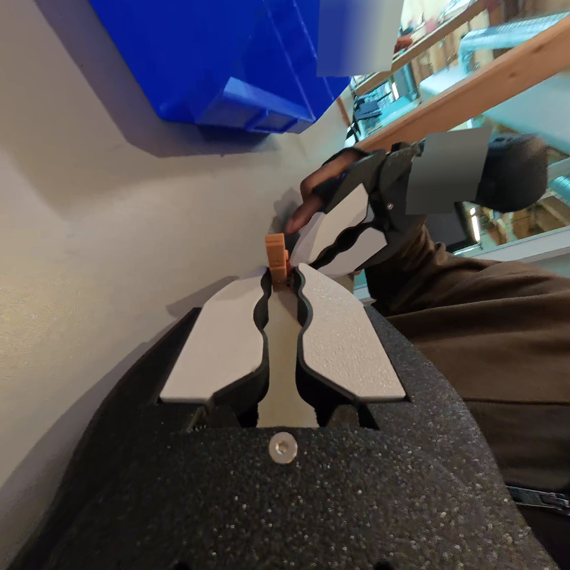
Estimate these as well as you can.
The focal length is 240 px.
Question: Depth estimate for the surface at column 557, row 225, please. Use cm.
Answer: ~351.7 cm

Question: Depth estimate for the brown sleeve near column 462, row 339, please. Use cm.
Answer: ~31.2 cm

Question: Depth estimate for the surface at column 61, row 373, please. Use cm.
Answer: ~8.4 cm

